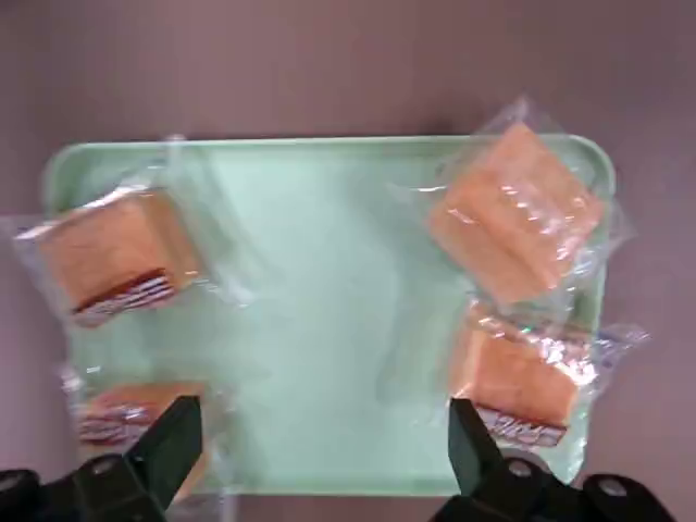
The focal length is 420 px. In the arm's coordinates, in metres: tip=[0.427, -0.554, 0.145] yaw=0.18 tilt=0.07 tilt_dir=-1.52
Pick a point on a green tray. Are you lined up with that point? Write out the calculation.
Green tray: at (359, 285)
Spot straight below the gripper: (343, 299)
Offset right in the image ~ 0.011 m
Offset up in the image ~ 0.010 m
Image right, in the arm's axes = (cos(yaw), sin(yaw)) = (cos(0.18), sin(0.18)) = (0.984, 0.179)
Image up, in the arm's axes = (-sin(yaw), cos(yaw)) = (-0.179, 0.984)
Move = offset right * image right + offset up * image up = 0.011 * (0.984, 0.179) + 0.010 * (-0.179, 0.984) = (0.009, 0.012) m
Goal = tip + move = (0.427, -0.554) + (0.009, 0.012) = (0.436, -0.542) m
Length of the move = sqrt(0.009**2 + 0.012**2) = 0.015 m
Lined up (within 0.02 m)? 0.015 < 0.02, so yes
